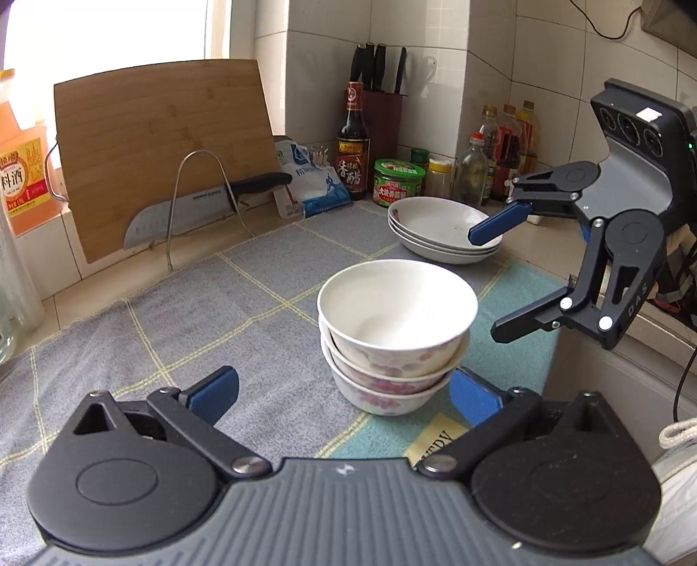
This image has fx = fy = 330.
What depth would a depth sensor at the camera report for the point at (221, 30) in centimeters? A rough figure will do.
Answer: 47
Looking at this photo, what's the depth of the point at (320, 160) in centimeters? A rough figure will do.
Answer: 60
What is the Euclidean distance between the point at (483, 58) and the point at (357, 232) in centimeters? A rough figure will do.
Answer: 54
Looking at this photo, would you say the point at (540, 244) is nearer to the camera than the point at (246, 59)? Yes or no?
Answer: No.
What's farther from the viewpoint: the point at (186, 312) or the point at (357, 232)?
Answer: point at (357, 232)
